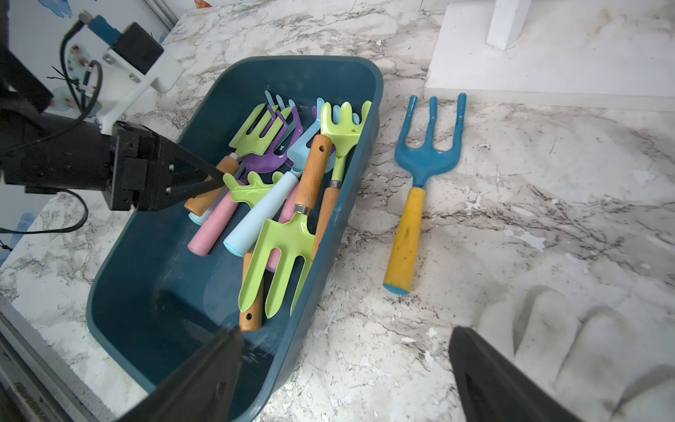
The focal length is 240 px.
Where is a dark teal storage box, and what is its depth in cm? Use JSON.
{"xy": [162, 295], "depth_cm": 30.1}
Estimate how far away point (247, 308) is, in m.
0.225
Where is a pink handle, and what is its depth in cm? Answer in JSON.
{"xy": [209, 232], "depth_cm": 29.0}
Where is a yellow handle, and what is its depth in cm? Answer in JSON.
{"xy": [399, 273], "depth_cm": 21.4}
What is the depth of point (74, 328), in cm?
33.5
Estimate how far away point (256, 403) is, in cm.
16.0
